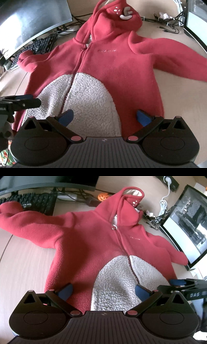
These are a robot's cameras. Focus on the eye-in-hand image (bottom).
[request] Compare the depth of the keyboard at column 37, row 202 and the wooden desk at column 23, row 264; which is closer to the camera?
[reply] the wooden desk
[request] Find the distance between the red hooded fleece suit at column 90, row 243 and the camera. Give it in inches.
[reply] approx. 8.2 in
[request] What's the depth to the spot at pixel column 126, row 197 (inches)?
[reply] approx. 12.1 in
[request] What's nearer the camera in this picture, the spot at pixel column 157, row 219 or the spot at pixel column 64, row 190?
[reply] the spot at pixel column 64, row 190
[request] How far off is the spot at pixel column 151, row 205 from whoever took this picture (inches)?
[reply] approx. 18.9 in
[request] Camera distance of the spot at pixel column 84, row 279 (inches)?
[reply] approx. 6.0 in
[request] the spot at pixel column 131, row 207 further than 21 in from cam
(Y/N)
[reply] N
